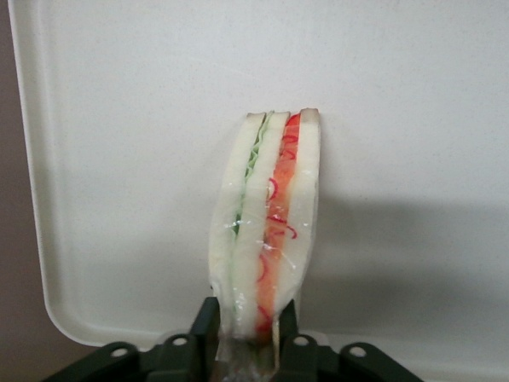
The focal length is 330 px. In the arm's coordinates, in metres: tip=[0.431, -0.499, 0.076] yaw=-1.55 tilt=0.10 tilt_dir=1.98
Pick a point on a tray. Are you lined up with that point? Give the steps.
Tray: pixel (426, 128)
Where the gripper would land: (250, 314)
Gap right in the picture: about 0.101 m
Gap up in the picture: about 0.091 m
Picture right, in the arm's axes = (cos(yaw), sin(yaw)) = (cos(-1.55), sin(-1.55)) = (0.021, -1.000)
Picture up, in the arm's axes = (-sin(yaw), cos(yaw)) = (1.000, 0.021)
Move = gap right * picture right + gap up * picture up = 0.101 * (0.021, -1.000) + 0.091 * (1.000, 0.021) = (0.093, -0.099) m
Target = tip + move = (0.431, -0.499) + (0.093, -0.099) = (0.524, -0.598) m
Distance to move = sqrt(0.093^2 + (-0.099)^2) = 0.136 m
Lined up (within 0.02 m)? 0.136 >= 0.02, so no
